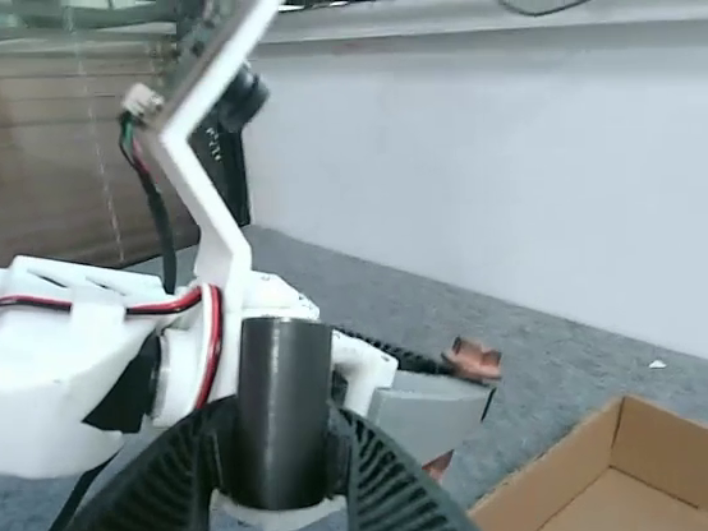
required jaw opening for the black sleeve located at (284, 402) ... 0.7 inches
